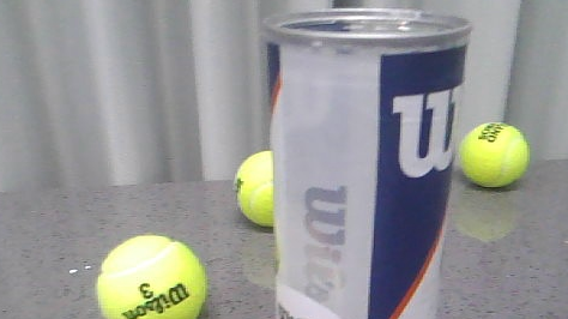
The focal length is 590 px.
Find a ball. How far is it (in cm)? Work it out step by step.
Position in the image: (152, 280)
Endpoints: (96, 287), (206, 287)
Apparent size = 206 − 96 = 110 px
Actual size ≈ 6.7 cm
Depth = focal length × actual size / apparent size = 590 × 6.7 / 110 = 35.9 cm
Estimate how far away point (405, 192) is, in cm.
21.1
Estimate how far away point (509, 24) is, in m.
0.634
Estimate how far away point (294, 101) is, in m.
0.204
